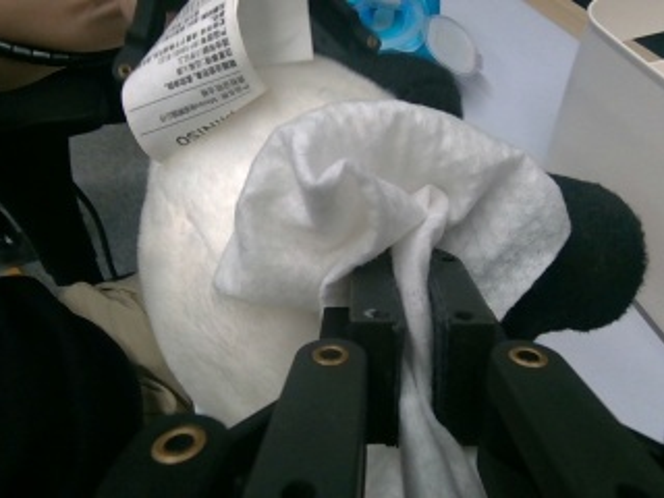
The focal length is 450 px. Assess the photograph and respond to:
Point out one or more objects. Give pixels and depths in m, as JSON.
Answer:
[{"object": "white wipe", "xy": [374, 196], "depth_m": 0.092}, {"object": "black ear", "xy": [592, 258], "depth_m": 0.115}]

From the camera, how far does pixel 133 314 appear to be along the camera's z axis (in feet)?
1.471

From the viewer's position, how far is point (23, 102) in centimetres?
46.1

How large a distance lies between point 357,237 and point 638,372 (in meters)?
0.277

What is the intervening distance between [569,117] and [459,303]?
302 millimetres

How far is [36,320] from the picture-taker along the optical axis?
399 millimetres

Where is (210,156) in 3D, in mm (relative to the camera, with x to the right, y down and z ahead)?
(-38, -29, 146)

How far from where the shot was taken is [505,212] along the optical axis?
10.9 centimetres

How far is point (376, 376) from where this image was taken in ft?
0.250

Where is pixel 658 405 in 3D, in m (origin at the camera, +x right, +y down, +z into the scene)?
(0.201, 0.096, 0.264)

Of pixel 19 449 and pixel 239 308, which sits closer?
pixel 239 308

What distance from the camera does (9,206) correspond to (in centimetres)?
54.2

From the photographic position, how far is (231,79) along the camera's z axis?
136 mm

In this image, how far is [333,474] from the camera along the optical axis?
0.048 meters

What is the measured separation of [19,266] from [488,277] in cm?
147.7

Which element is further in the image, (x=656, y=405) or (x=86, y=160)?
(x=86, y=160)

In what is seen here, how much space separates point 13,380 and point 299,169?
351mm
